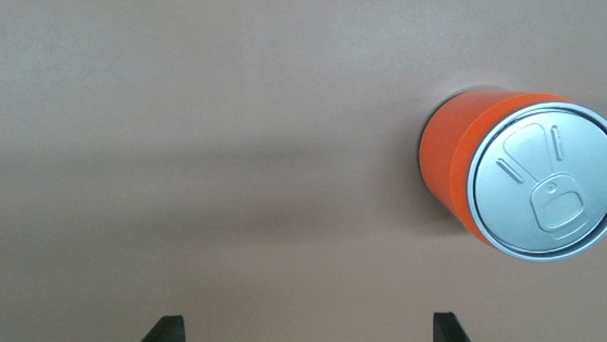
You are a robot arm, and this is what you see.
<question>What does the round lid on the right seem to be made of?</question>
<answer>It seems to be made of silvery metal.</answer>
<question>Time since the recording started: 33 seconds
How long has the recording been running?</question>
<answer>It has been running for 33 seconds.</answer>
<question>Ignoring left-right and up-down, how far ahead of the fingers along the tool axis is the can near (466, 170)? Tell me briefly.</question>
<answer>26.2 cm along the approach axis.</answer>
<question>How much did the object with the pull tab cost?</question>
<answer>I can't tell its price from the photo.</answer>
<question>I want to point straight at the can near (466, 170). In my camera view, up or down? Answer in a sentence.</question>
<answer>Shift up, then it points at the can near (466, 170).</answer>
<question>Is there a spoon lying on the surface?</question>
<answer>No, there isn't.</answer>
